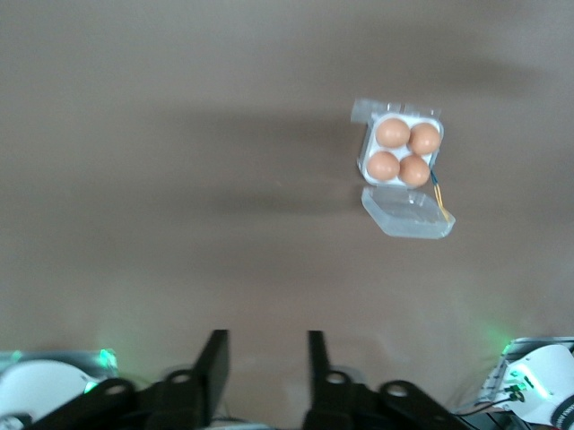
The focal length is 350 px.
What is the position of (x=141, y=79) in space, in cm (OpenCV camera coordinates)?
(-17.8, -16.8, 41.4)

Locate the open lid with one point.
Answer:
(408, 214)

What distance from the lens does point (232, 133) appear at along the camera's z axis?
0.463m

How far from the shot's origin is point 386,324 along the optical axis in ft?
2.244

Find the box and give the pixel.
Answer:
(367, 155)

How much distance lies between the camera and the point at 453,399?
0.852 m

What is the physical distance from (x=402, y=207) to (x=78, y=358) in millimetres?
601

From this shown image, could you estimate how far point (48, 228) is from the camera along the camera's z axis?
1.589 feet

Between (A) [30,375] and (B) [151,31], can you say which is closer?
(B) [151,31]

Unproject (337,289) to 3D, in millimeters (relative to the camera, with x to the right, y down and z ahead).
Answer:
(86, 127, 622)

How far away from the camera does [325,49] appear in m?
0.431

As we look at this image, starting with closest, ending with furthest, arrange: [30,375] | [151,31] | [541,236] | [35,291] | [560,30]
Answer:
[151,31] → [560,30] → [35,291] → [30,375] → [541,236]

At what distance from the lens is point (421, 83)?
1.540ft

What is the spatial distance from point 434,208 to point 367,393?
408mm

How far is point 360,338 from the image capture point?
0.691 metres

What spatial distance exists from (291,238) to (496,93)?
36.6 cm

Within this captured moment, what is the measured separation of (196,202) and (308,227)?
0.175m

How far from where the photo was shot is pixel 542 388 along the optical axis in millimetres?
739

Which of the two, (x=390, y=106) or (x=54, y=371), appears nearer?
(x=390, y=106)
